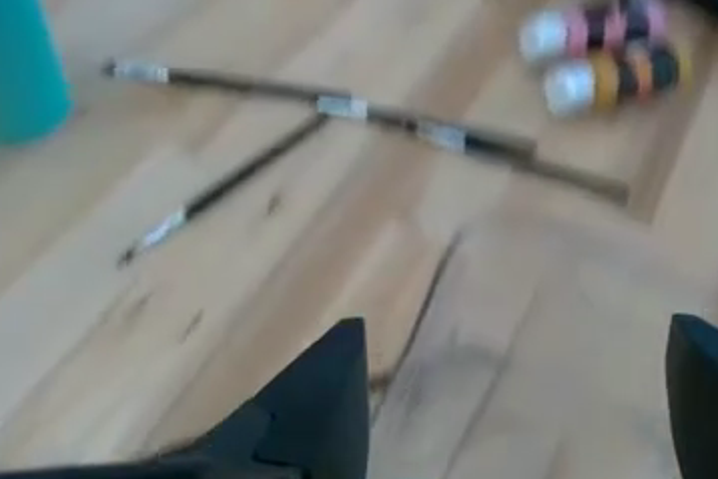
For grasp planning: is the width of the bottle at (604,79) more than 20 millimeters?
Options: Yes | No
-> Yes
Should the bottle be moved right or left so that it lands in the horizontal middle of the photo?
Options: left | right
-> left
